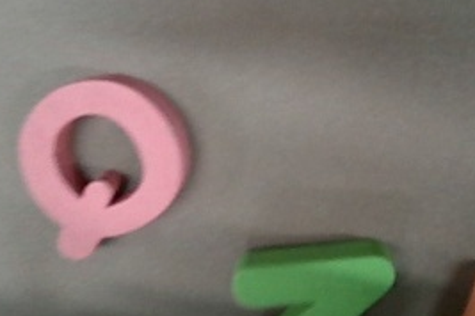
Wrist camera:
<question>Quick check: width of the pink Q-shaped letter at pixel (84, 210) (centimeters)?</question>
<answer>Approximately 3.5 cm</answer>
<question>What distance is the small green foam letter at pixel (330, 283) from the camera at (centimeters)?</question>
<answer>Approximately 13.7 cm</answer>
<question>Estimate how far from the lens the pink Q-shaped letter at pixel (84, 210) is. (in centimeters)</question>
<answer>Approximately 14.1 cm</answer>
